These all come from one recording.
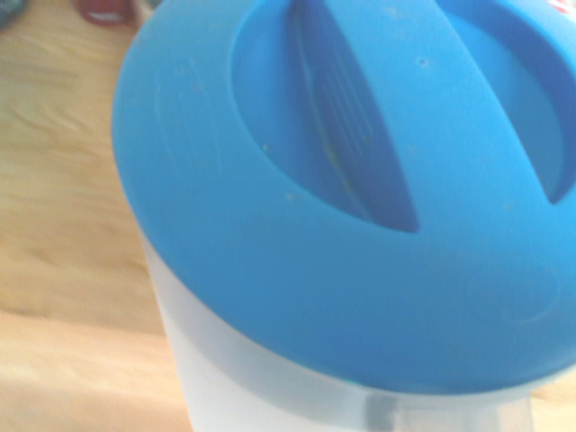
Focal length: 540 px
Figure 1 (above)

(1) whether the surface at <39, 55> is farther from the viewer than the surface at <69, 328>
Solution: Yes.
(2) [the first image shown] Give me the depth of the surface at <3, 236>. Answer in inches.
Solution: 20
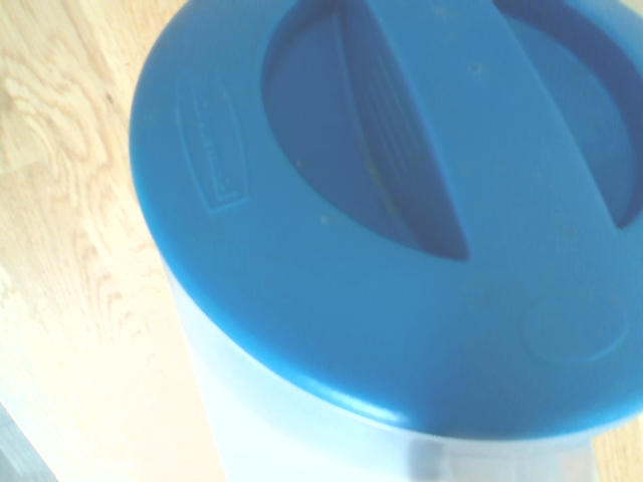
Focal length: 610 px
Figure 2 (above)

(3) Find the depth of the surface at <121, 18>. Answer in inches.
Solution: 13
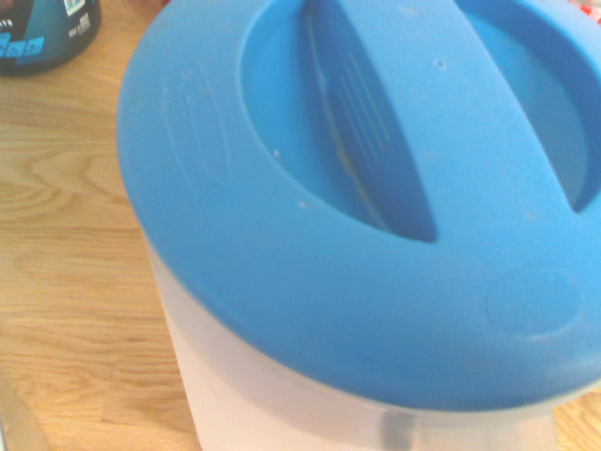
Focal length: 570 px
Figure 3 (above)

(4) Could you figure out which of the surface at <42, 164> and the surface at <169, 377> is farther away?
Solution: surface at <42, 164>
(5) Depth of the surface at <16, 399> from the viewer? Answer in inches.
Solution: 12
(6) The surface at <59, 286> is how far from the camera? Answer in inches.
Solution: 14
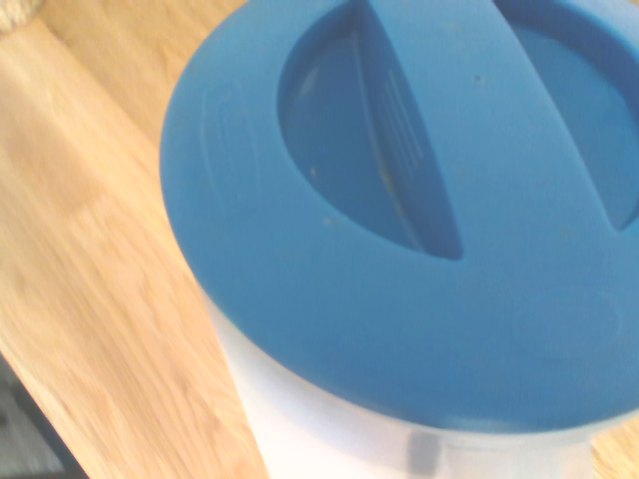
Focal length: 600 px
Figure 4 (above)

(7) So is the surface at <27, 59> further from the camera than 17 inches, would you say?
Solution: Yes.
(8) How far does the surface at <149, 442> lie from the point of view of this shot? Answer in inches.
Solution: 18
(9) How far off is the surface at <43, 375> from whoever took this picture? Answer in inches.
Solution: 19
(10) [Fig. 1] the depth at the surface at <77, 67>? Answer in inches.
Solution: 24
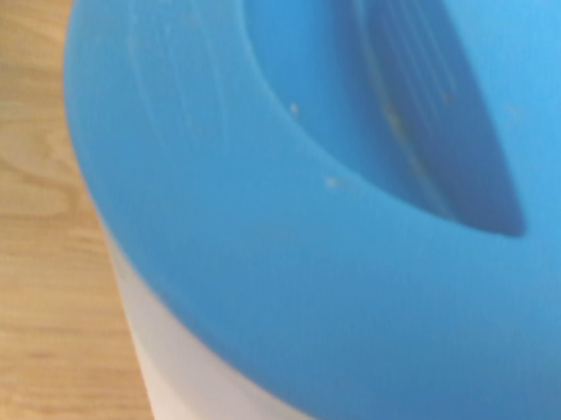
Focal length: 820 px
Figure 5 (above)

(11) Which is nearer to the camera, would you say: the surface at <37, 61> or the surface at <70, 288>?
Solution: surface at <70, 288>
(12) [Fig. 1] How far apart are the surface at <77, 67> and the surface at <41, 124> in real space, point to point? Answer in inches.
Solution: 3
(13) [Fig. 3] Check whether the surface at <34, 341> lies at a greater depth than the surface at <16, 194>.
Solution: No.
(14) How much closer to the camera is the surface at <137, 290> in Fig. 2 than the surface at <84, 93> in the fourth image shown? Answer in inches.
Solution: 6
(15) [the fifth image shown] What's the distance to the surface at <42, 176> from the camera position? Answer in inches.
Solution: 18
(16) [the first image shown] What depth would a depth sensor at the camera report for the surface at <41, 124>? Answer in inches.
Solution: 23
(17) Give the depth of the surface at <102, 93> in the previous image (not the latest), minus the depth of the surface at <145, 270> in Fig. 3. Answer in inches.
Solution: 7
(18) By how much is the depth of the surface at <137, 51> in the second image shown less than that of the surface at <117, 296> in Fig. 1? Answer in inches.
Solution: 7
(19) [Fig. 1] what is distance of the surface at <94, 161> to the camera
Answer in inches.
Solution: 22
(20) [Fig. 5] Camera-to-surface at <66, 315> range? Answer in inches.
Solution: 16
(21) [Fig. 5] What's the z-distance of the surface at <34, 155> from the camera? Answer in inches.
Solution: 18
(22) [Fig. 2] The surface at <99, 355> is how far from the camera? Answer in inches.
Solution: 16
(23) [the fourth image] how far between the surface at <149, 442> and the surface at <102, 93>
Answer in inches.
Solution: 12
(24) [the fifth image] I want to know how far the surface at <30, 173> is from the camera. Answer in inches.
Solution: 18
